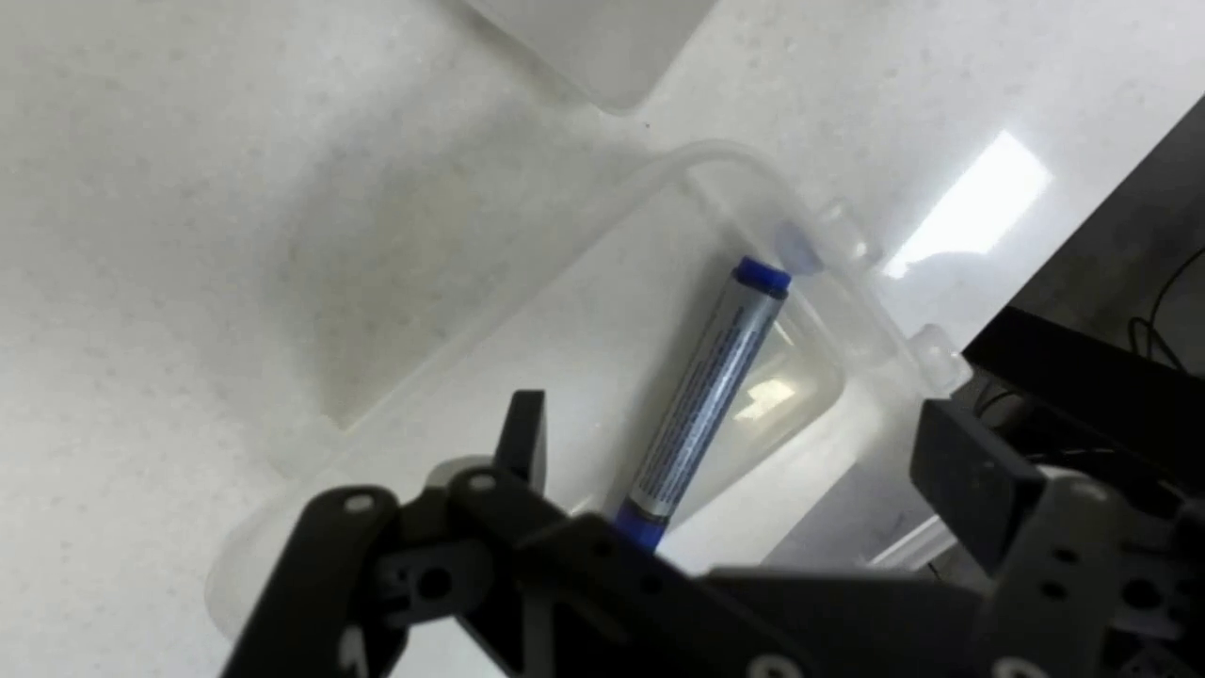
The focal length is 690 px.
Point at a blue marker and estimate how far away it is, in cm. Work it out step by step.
Position in the image: (705, 391)
Edge pixels: (676, 390), (726, 414)
Apparent size = sqrt((726 - 676)^2 + (414 - 390)^2) = 55 px
True size: about 1.8 cm
Depth = focal length * true size / apparent size = 690 * 1.8 / 55 = 22.6 cm
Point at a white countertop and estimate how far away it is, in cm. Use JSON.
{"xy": [141, 235], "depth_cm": 21.8}
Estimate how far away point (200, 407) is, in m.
0.23
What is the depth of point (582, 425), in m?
0.24
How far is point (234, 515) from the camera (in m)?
0.25
